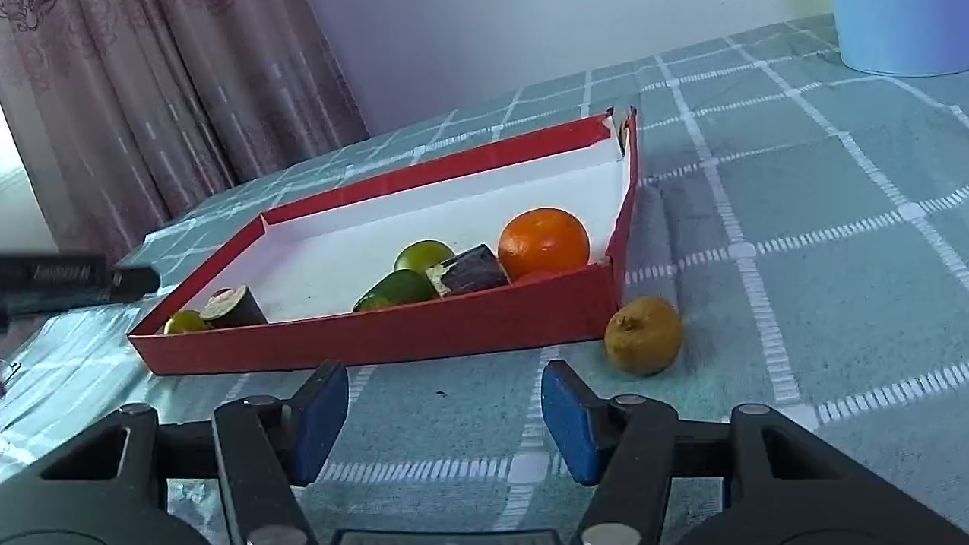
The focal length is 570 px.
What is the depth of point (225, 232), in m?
0.629
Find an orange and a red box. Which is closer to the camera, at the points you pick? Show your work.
Orange: pixel (546, 239), depth ≈ 25.4 cm
Red box: pixel (305, 256), depth ≈ 44.2 cm
Comparison: 25.4 < 44.2
Closer: orange
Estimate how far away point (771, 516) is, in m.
0.055
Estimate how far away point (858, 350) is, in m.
0.154
